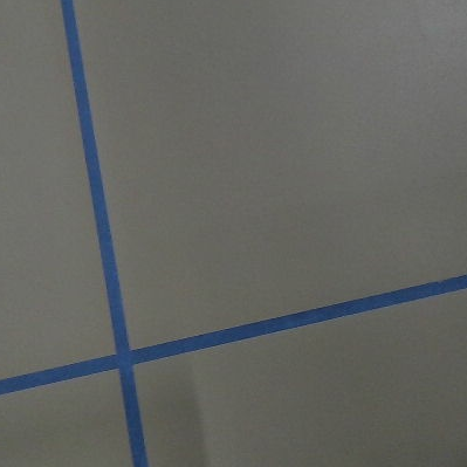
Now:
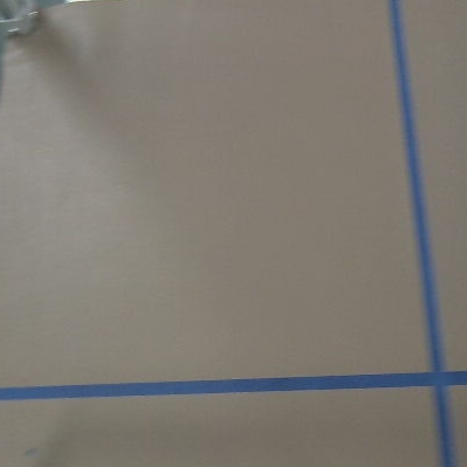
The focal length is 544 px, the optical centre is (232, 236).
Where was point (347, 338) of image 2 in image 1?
[25, 333]
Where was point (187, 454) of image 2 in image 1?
out of view
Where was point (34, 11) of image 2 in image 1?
out of view
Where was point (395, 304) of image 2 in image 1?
[75, 288]
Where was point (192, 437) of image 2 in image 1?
out of view
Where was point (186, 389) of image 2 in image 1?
out of view
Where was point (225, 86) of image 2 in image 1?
out of view
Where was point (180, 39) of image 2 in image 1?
out of view
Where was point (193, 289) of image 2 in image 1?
out of view
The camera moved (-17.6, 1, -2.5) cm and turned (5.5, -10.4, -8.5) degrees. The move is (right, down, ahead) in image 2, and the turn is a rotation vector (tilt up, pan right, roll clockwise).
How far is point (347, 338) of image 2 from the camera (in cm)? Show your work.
In image 1: (25, 333)
Lens distortion: small
With the camera's turn undone = (25, 333) rotated by (-5.5, 10.4, 8.5) degrees = (114, 358)
Parallax in x = 114 - 347 = -233 px
Pixels from centre = 114 - 232 = -118 px
Depth = (focal length * move right - pixels from centre * move ahead) / parallax = (544 * (-17.6) - (-118) * (-2.5)) / (-233) = (-9574.4 - 295) / (-233) = -9869.4 / (-233) = 42.4 cm
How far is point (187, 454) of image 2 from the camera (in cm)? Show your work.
In image 1: out of view, so can't triangulate
Estimated depth ~ 41.3 cm
